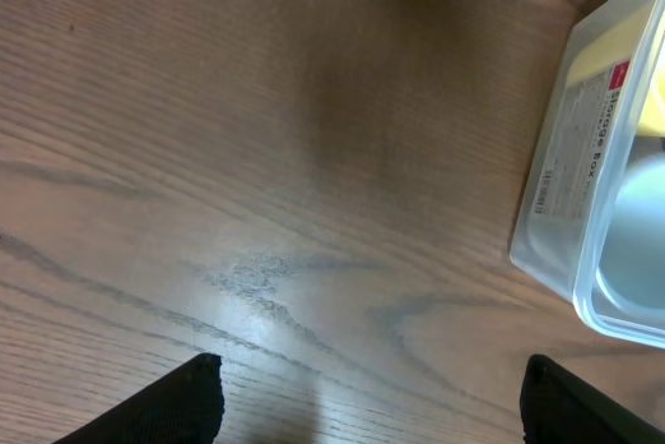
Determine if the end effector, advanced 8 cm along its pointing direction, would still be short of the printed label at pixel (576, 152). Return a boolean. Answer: true
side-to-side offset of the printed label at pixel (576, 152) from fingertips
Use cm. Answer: right 10.7 cm
